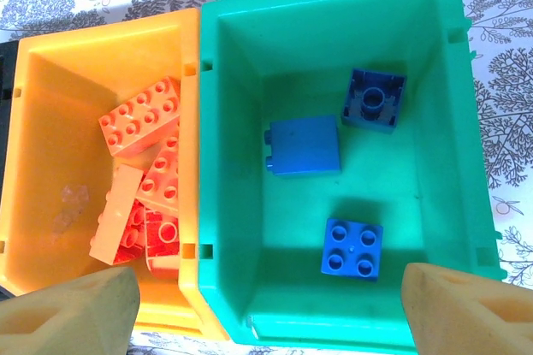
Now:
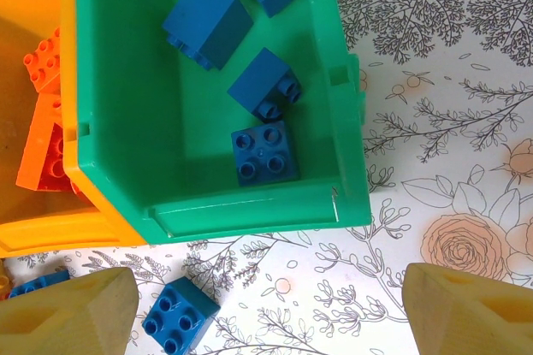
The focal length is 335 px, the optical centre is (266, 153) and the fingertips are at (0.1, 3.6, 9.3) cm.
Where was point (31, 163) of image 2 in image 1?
[108, 236]
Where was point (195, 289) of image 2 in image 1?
out of view
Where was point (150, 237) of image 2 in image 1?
[239, 339]
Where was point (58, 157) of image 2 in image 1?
[135, 230]
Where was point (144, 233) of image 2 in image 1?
[233, 336]
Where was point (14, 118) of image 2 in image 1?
[87, 181]
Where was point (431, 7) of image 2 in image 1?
[526, 137]
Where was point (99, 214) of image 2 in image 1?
[189, 310]
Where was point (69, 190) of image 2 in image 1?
[138, 261]
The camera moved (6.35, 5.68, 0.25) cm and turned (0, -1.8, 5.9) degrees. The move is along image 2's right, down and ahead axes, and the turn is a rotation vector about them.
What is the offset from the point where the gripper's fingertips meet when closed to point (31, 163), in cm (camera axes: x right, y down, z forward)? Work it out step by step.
In image 1: (108, 236)
Lens distortion: small
Corrected for the turn = (108, 236) rotated by (0, 1.8, -5.9) degrees = (130, 250)
Parallax in x = 130 - 31 = 99 px
Pixels from centre = 130 - 266 = -136 px
Depth = (focal length * move right - pixels from centre * move ahead) / parallax = (335 * 6.35 - (-136) * 0.25) / 99 = (2127.25 - (-34)) / 99 = 2161.25 / 99 = 21.8 cm
Right of the camera: about -15.5 cm
Down from the camera: about 0.7 cm
From the fingertips = (right, down, depth) - fingertips = (-15.5, 0.7, 21.8) - (0.1, 3.6, 9.3) = (-15.6, -2.9, 12.5) cm
If I closed now, would that point be between the fingertips? no
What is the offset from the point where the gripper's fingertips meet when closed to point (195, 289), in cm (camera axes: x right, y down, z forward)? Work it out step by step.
In image 1: out of view, so can't triangulate
Estimated depth: about 20.6 cm
Right of the camera = (x - centre x) * depth / focal length = (195 - 266) * 20.6 / 335 = -4.4 cm
Down from the camera = (y - centre y) * depth / focal length = (289 - 153) * 20.6 / 335 = 8.4 cm
From the fingertips = (right, down, depth) - fingertips = (-4.4, 8.4, 20.6) - (0.1, 3.6, 9.3) = (-4.5, 4.8, 11.3) cm
If I closed now, would that point be between the fingertips? no
